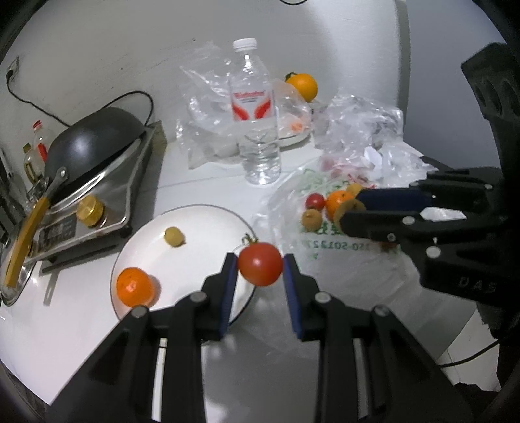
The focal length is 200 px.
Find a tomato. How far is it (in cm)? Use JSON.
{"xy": [260, 263], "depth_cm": 11.0}
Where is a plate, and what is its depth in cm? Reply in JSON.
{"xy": [214, 231], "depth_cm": 23.9}
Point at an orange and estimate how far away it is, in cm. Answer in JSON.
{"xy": [134, 287], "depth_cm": 15.5}
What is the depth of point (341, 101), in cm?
26.1
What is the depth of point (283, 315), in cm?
16.4
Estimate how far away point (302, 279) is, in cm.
9.4
